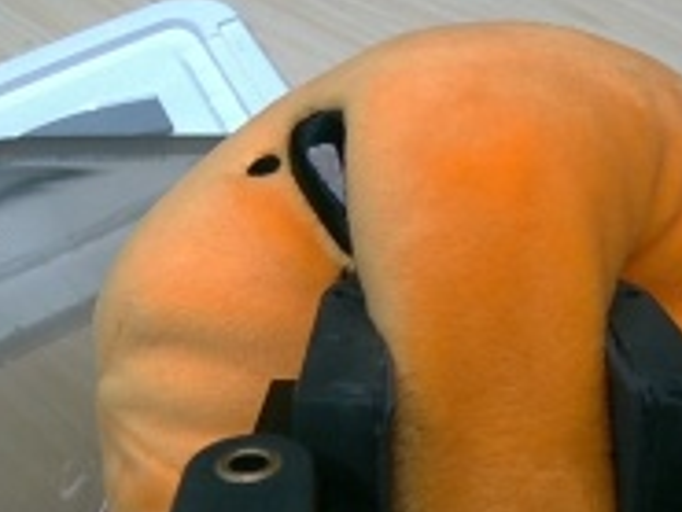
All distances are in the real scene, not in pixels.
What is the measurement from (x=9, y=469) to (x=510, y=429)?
28.1 cm

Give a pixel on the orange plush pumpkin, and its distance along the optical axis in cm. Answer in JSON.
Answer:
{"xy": [517, 322], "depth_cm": 8.3}

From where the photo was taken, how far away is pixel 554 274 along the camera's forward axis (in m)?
0.085

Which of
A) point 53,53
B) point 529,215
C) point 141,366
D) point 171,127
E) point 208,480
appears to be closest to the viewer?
point 208,480

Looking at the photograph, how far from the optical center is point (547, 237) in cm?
8.7

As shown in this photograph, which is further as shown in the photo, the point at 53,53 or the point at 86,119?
the point at 53,53

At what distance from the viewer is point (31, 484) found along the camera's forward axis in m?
0.308

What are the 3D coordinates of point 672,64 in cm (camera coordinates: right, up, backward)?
(16.1, 9.3, -37.8)

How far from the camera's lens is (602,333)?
0.086 m

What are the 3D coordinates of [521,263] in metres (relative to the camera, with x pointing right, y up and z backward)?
(0.020, -0.001, -0.085)

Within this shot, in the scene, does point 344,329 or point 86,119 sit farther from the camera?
point 86,119

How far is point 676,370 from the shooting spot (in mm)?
77

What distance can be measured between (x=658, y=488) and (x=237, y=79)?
1.182 feet

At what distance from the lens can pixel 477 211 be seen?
0.087m

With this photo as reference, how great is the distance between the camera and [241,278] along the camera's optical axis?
105mm

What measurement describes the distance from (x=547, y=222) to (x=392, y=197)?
0.69 inches

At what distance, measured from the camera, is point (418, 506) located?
0.257 ft
